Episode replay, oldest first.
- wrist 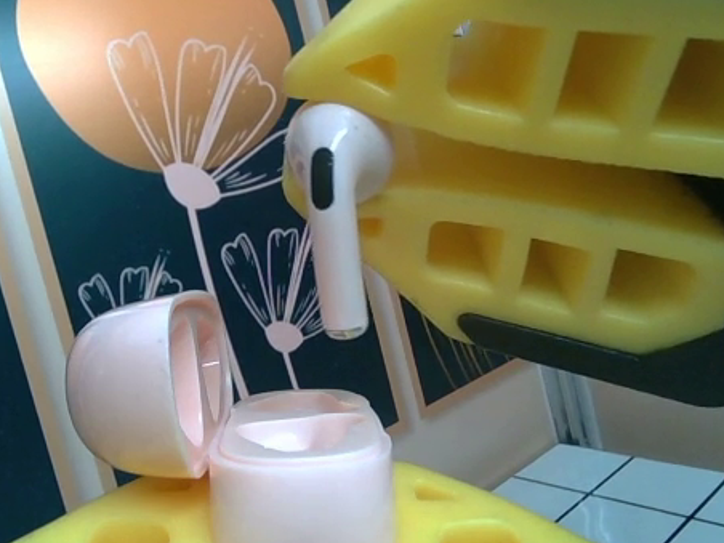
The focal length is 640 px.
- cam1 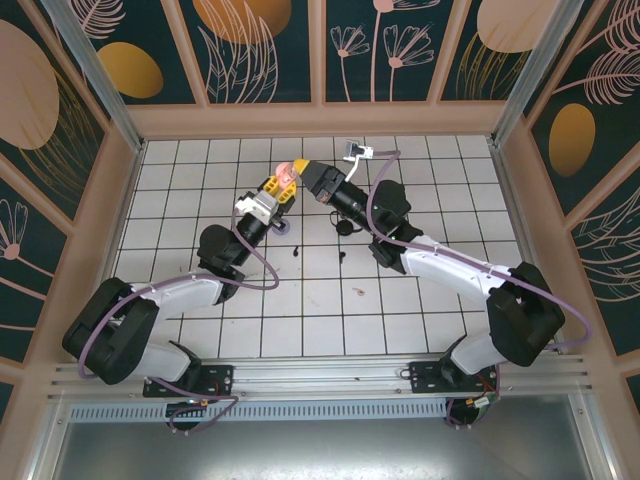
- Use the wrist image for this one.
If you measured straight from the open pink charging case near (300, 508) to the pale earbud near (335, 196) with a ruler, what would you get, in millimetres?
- Just about 37 mm.
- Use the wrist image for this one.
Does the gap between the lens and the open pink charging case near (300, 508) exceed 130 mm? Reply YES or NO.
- NO
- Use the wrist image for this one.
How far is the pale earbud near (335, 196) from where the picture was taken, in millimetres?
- It's roughly 79 mm from the lens.
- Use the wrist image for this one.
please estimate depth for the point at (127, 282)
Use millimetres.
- 527 mm or so.
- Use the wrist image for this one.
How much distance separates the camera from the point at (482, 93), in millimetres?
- About 80 mm.
